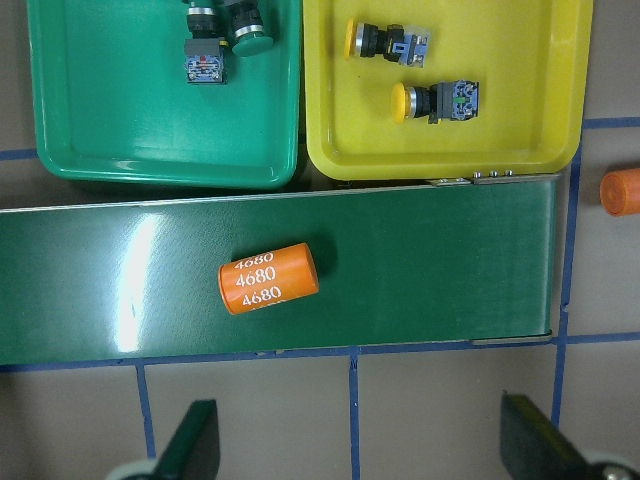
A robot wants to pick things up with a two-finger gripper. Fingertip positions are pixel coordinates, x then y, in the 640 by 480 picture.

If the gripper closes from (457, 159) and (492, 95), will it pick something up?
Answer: No

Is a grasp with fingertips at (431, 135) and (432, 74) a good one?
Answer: Yes

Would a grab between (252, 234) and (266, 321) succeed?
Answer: Yes

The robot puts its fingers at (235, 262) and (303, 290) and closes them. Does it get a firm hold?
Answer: No

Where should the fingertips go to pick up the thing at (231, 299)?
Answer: [[258, 241], [280, 309]]

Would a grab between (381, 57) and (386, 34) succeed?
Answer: No

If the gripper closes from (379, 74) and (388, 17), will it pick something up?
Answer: Yes

